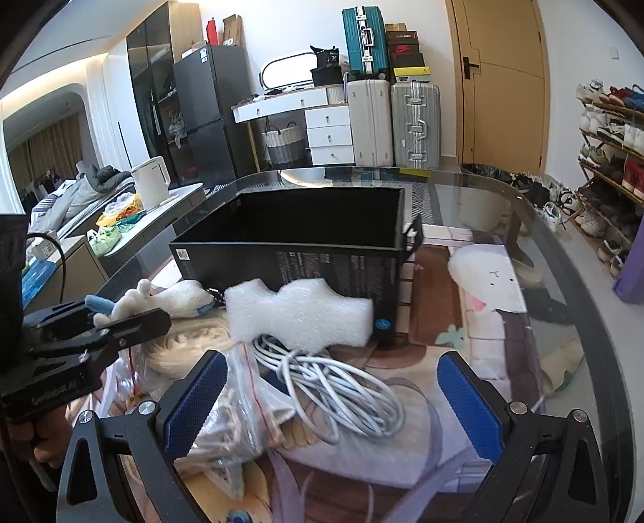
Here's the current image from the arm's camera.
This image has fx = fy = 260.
From where the picture was taken, the surface at (216, 380) is about 0.092 meters away.
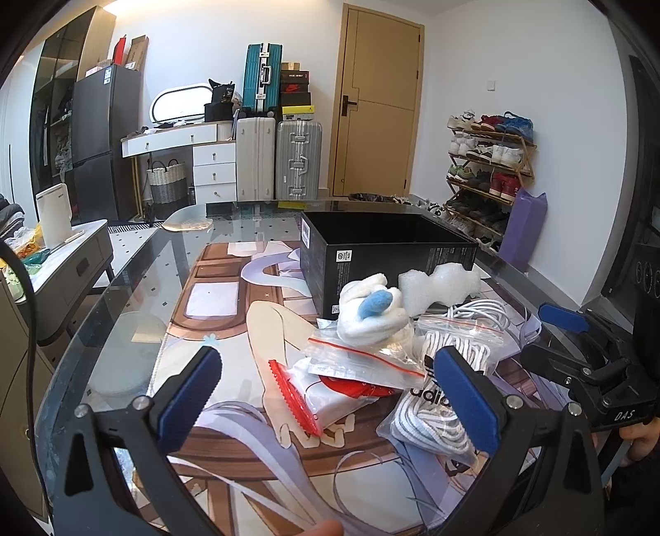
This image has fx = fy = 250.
From where the picture was taken, the surface at (489, 105) is about 1.341 meters away.
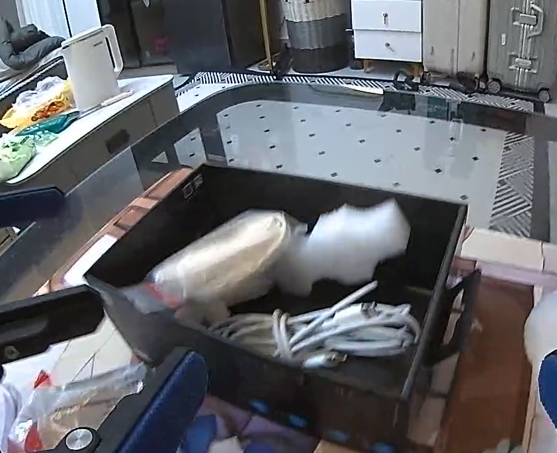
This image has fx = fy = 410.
From where the picture was taken, the surface at (186, 81) is about 2.375 meters away.
